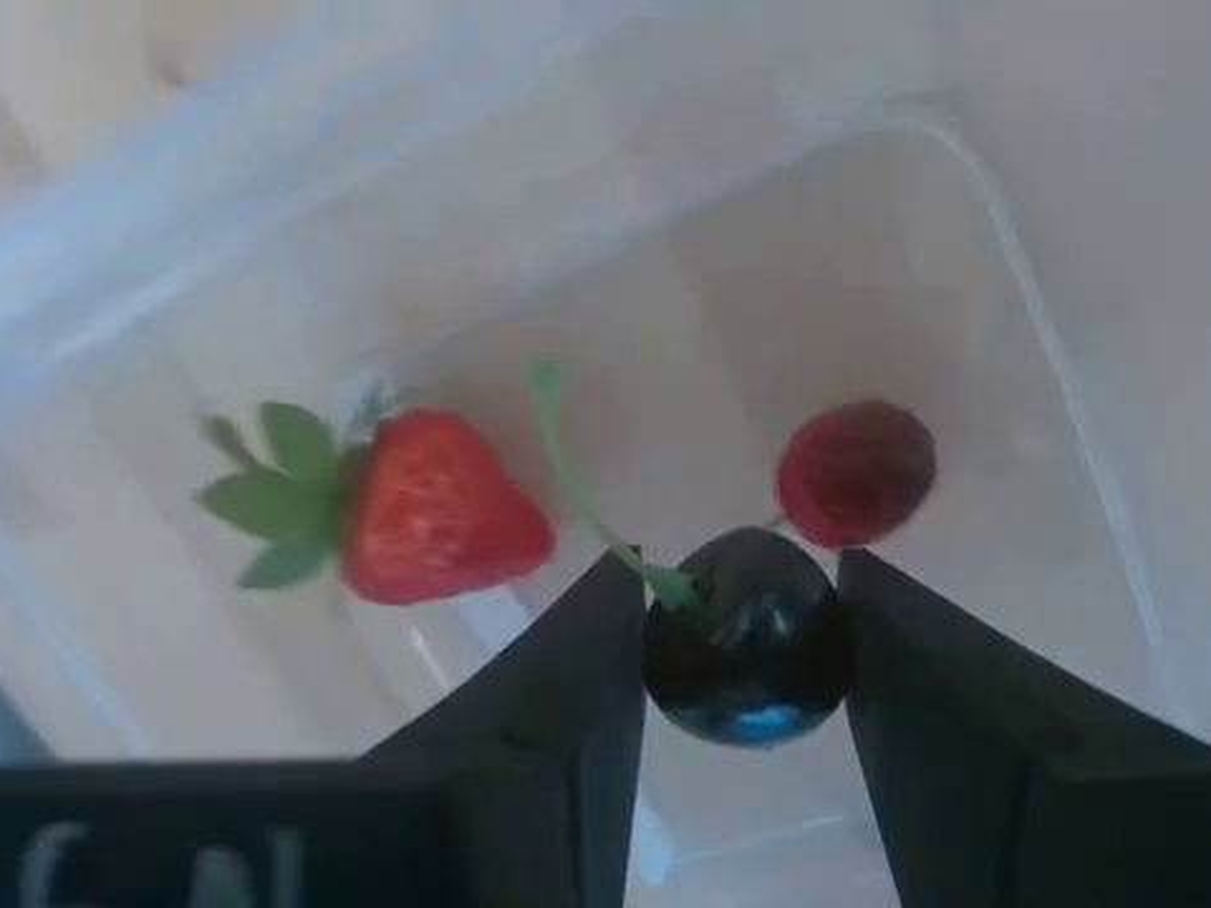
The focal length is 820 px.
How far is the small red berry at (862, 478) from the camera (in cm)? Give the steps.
Actual size ≈ 2.1 cm
Endpoints: (806, 422), (904, 520)
Size in pixels = √((904 - 806)² + (520 - 422)²) = 139 px
Depth = focal length × actual size / size in pixels = 820 × 2.1 / 139 = 12.4 cm
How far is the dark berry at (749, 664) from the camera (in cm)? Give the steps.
Actual size ≈ 2.3 cm
Endpoints: (749, 551), (749, 745)
Size in pixels = 745 - 551 = 194 px
Depth = focal length × actual size / size in pixels = 820 × 2.3 / 194 = 9.7 cm
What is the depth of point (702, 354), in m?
0.131
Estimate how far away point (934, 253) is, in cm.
12.1
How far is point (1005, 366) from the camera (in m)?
0.124
